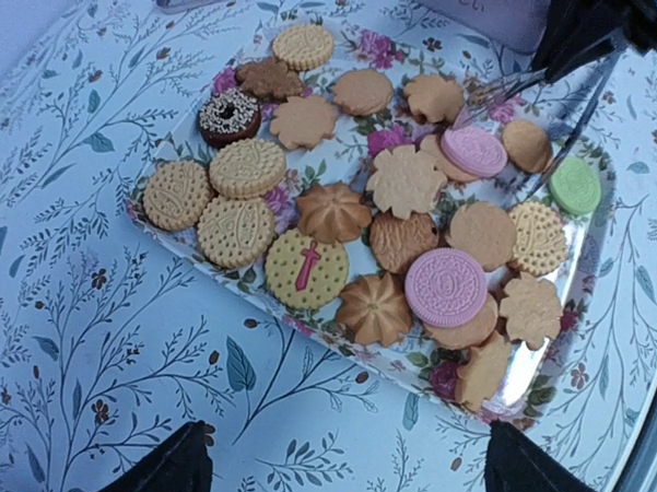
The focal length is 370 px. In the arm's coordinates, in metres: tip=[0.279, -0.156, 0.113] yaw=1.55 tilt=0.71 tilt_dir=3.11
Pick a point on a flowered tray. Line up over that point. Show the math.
Flowered tray: at (407, 363)
Where the gripper would land: (347, 399)
Error right in the image ≈ 0.034 m
Error up in the image ≈ 0.021 m
Image right, in the arm's axes = (cos(yaw), sin(yaw)) = (cos(1.55), sin(1.55)) = (0.021, 1.000)
Image up, in the arm's axes = (-sin(yaw), cos(yaw)) = (-1.000, 0.021)
Move = error right * image right + error up * image up = 0.034 * (0.021, 1.000) + 0.021 * (-1.000, 0.021) = (-0.020, 0.034) m
Target = tip + move = (0.279, -0.156) + (-0.020, 0.034) = (0.259, -0.122) m
Length of the move = sqrt((-0.020)^2 + 0.034^2) = 0.039 m
Lined up before moving (within 0.02 m)? 0.039 >= 0.02, so no
